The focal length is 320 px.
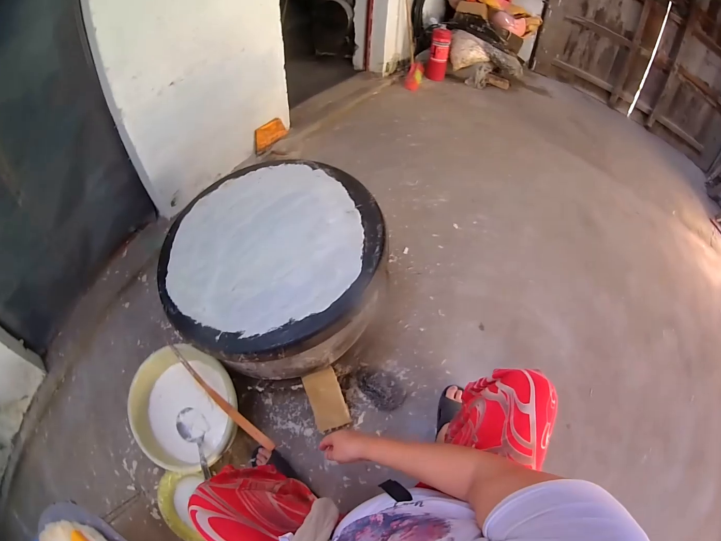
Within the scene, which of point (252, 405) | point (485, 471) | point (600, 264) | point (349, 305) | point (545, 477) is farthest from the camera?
point (600, 264)

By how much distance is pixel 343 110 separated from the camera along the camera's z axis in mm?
1701

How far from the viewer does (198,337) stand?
1.989 ft

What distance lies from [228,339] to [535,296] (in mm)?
995

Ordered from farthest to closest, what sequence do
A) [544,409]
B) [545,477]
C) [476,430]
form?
1. [476,430]
2. [544,409]
3. [545,477]

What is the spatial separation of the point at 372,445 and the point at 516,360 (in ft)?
2.081

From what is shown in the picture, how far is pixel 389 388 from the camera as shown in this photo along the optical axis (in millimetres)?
805

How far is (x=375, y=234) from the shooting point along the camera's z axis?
75.0cm

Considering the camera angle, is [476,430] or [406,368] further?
[406,368]

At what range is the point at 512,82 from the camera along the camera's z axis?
1.996m

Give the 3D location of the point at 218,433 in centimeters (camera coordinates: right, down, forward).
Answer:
(-37.6, 41.5, 68.6)

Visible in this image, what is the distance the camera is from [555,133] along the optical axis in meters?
1.700

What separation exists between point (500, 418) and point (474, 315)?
1.914 feet

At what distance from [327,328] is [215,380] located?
1.130ft

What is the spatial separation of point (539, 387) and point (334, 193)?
657mm

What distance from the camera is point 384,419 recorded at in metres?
0.774

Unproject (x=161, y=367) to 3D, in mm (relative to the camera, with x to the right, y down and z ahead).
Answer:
(-540, 258, 707)

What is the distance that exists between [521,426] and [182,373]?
2.754ft

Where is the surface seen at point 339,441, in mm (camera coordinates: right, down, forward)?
(-42, 293, 492)

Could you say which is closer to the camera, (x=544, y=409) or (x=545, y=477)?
(x=545, y=477)

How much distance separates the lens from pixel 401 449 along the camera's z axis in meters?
0.414

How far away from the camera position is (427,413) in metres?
0.777
